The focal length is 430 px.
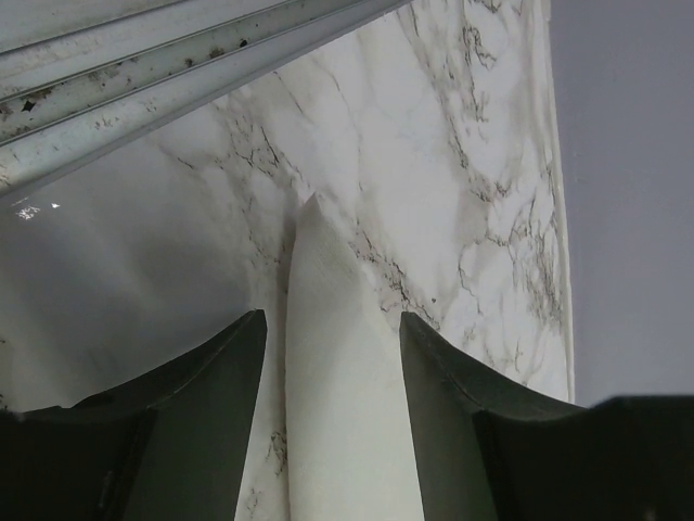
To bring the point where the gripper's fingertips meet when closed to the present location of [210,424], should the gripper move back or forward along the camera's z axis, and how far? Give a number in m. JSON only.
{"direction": "back", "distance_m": 0.060}

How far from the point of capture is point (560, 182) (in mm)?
337

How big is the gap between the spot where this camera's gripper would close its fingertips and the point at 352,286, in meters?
0.04

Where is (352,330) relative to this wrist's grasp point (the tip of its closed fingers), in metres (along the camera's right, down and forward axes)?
(0.008, 0.011, 0.046)

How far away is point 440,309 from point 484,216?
64mm

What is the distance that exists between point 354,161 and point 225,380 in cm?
10.8

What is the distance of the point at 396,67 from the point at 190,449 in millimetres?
164

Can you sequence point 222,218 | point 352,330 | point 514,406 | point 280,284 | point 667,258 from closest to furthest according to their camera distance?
point 514,406, point 222,218, point 280,284, point 352,330, point 667,258

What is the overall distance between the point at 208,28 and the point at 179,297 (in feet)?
0.30

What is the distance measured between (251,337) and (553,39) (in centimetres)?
29.5

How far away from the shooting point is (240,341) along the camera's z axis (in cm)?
11.3

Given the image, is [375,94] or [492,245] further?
[492,245]

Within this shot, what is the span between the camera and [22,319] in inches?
4.24

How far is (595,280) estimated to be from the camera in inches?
15.02

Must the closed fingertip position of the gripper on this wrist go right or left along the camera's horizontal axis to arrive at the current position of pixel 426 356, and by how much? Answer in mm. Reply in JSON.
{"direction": "right", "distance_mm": 24}

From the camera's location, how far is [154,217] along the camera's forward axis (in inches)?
4.92

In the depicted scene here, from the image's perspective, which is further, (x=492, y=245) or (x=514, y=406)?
(x=492, y=245)

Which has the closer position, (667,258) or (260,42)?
(260,42)

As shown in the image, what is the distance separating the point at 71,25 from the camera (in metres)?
0.12

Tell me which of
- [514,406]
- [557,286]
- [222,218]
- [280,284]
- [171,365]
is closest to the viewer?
[514,406]

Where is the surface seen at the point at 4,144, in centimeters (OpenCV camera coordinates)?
(-9.0, -3.2, 11.0)

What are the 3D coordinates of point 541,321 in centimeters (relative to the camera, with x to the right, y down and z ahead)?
(16.3, 4.8, 35.9)

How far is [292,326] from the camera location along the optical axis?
0.555ft

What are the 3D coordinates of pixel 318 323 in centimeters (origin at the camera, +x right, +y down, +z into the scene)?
(-1.3, 2.4, 17.8)

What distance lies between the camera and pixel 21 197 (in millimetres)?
104

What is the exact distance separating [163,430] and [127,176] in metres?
0.08

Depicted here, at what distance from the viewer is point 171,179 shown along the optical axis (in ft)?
0.41
